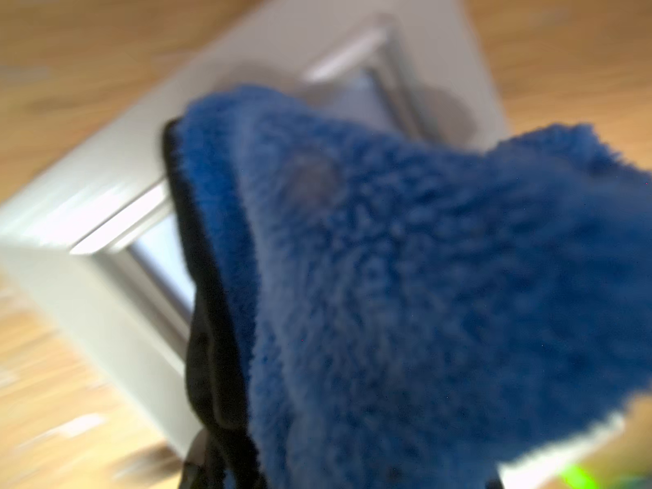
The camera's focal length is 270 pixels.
Input: Tell me the distance from the viewpoint to the surface at x=8, y=101.
Output: Approximately 8.4 centimeters.
Input: Please identify which of the surface at x=12, y=445 and the surface at x=72, y=310 is nearest the camera.
Output: It looks like the surface at x=72, y=310 is nearer.
Input: From where this photo was taken, how far away is the surface at x=6, y=459?
Output: 13.4 centimeters from the camera.
Input: Using depth, how far is the surface at x=72, y=310 from the surface at x=89, y=458?
Output: Roughly 10.4 centimeters in a straight line.
